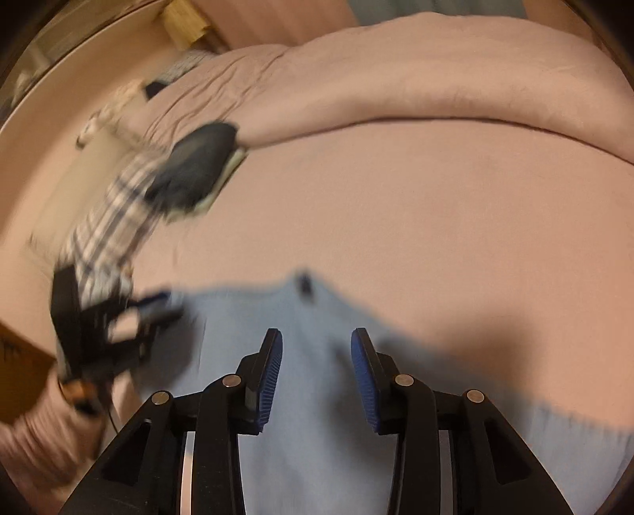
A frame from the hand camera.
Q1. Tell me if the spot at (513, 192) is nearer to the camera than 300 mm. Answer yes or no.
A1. yes

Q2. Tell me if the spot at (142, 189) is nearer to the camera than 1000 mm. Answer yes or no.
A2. yes

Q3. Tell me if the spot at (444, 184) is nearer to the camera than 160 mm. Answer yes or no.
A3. no

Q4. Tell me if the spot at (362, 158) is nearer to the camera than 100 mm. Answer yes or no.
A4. no

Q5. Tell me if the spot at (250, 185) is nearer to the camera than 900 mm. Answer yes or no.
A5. yes

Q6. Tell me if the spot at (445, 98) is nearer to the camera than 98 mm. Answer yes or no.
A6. no

